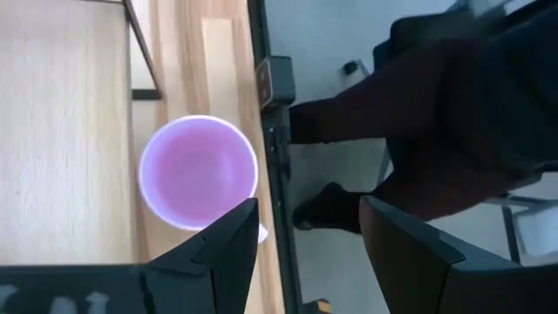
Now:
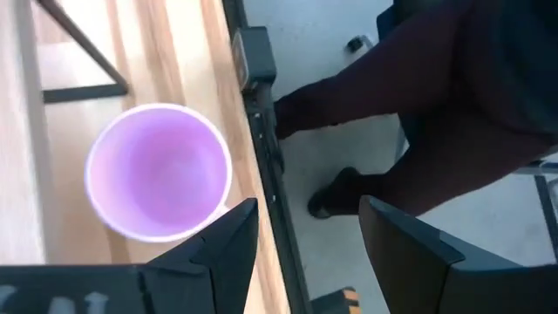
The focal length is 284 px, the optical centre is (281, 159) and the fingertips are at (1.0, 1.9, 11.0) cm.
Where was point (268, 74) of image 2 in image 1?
[288, 97]
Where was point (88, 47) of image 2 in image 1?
[147, 57]
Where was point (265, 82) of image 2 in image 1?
[284, 103]
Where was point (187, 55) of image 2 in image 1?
[215, 71]
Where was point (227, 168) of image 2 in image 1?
[255, 174]
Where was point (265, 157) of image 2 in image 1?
[275, 167]
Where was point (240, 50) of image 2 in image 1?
[266, 74]
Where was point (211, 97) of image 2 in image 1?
[233, 109]
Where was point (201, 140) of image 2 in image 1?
[231, 149]
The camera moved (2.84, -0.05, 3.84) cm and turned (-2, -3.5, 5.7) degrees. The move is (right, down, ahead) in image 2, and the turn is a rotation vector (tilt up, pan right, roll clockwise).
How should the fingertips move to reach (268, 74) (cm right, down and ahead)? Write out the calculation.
Same point in image 1: (288, 97)
Lens distortion: small
Corrected for the turn = (288, 97) rotated by (2, 3.5, -5.7) degrees = (299, 85)
Shift in x = 299 - 268 = 31 px
Pixels from centre = 299 - 281 = 18 px
Depth = (focal length × move right - pixels from centre × move ahead) / shift = (284 × 2.84 - 18 × 3.84) / 31 = (806.56 - 69.12) / 31 = 737.44 / 31 = 23.8 cm
Right of the camera = (x - centre x) × depth / focal length = (268 - 281) × 23.8 / 284 = -1.1 cm
Down from the camera = (y - centre y) × depth / focal length = (74 - 159) × 23.8 / 284 = -7.1 cm
From the fingertips = (right, down, depth) - fingertips = (-1.1, -7.1, 23.8) - (1.0, 1.9, 11.0) = (-2.1, -9.0, 12.8) cm
Between the fingers? no
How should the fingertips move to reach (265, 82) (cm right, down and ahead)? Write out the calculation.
Same point in image 1: (284, 103)
Lens distortion: small
Corrected for the turn = (284, 103) rotated by (2, 3.5, -5.7) degrees = (295, 92)
Shift in x = 295 - 265 = 30 px
Pixels from centre = 295 - 281 = 14 px
Depth = (focal length × move right - pixels from centre × move ahead) / shift = (284 × 2.84 - 14 × 3.84) / 30 = (806.56 - 53.76) / 30 = 752.8 / 30 = 25.1 cm
Right of the camera = (x - centre x) × depth / focal length = (265 - 281) × 25.1 / 284 = -1.4 cm
Down from the camera = (y - centre y) × depth / focal length = (82 - 159) × 25.1 / 284 = -6.8 cm
From the fingertips = (right, down, depth) - fingertips = (-1.4, -6.8, 25.1) - (1.0, 1.9, 11.0) = (-2.4, -8.7, 14.1) cm
Between the fingers? no
